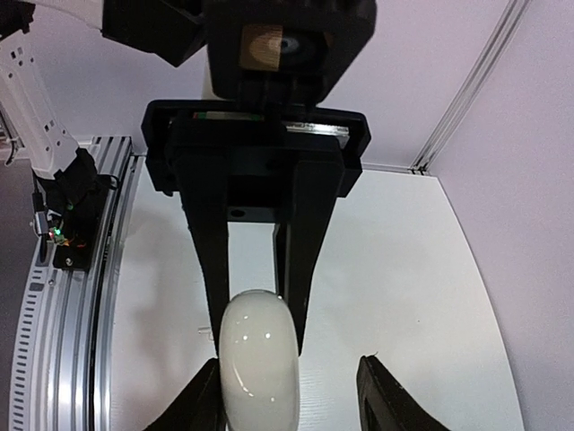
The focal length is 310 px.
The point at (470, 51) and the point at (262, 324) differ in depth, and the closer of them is the point at (262, 324).
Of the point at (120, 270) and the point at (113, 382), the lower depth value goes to the point at (113, 382).
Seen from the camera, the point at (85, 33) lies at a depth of 39.5 centimeters.
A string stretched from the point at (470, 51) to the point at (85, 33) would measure 75.4 centimeters.
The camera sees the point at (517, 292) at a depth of 47.0 centimeters.
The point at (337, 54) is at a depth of 6.6 centimeters.
